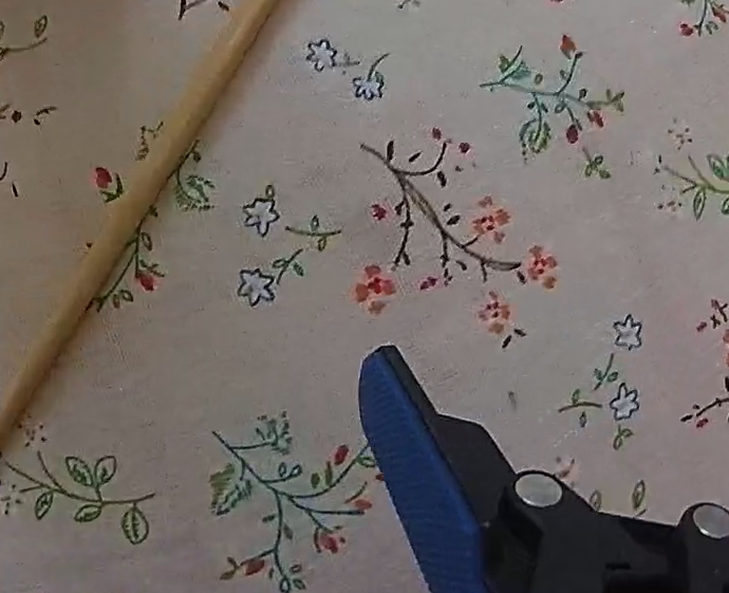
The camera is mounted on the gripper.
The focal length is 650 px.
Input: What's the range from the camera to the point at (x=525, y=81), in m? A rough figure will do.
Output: Estimated at 0.17 m.
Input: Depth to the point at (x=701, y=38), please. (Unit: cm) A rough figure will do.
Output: 18 cm from the camera.
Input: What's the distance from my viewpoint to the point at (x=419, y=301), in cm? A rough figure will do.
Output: Its depth is about 17 cm.
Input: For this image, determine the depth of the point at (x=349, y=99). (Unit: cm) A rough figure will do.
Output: Somewhere near 17 cm.
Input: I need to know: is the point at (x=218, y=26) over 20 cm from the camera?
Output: No.
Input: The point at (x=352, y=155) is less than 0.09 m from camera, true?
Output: No.
